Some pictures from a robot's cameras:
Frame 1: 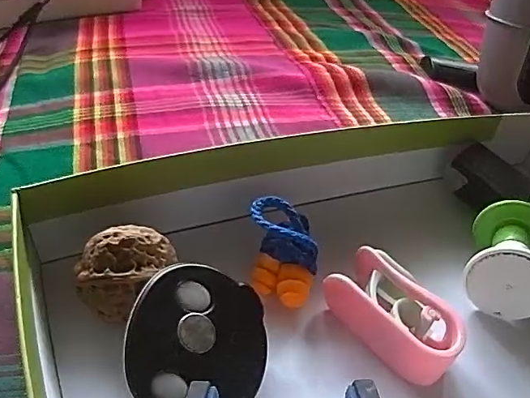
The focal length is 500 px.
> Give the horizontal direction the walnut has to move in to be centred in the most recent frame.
right
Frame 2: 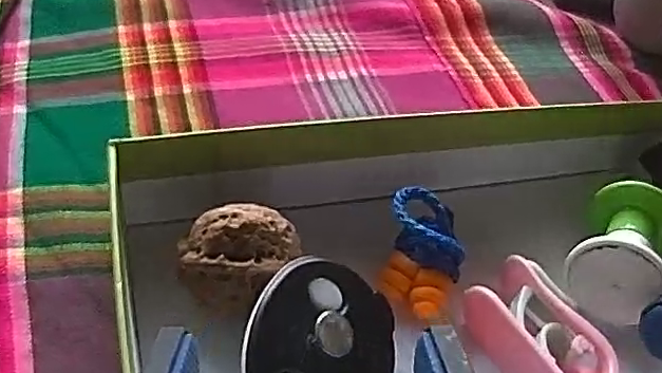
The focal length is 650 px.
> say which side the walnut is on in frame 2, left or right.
left
